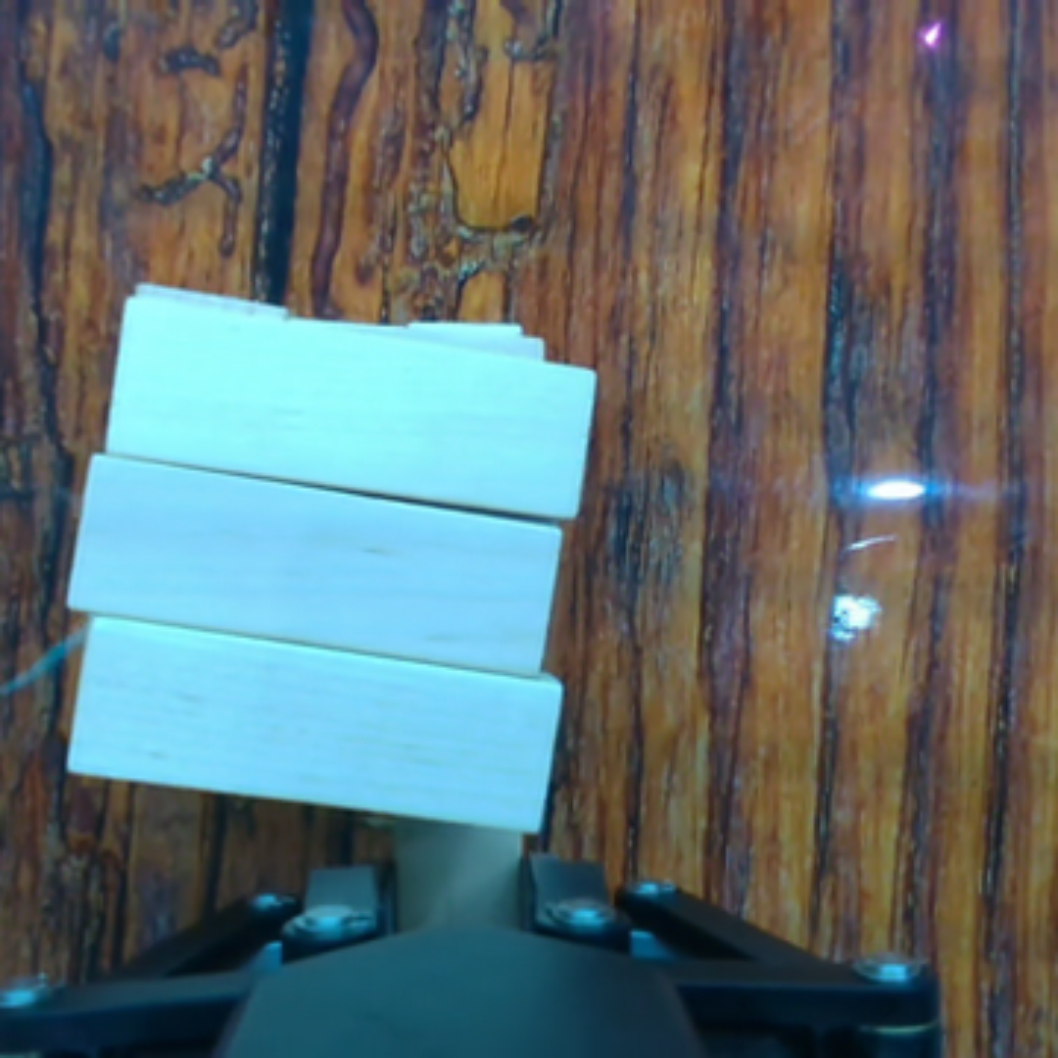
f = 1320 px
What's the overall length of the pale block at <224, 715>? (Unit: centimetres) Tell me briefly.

close to 7 cm

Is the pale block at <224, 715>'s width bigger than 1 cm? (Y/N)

Y

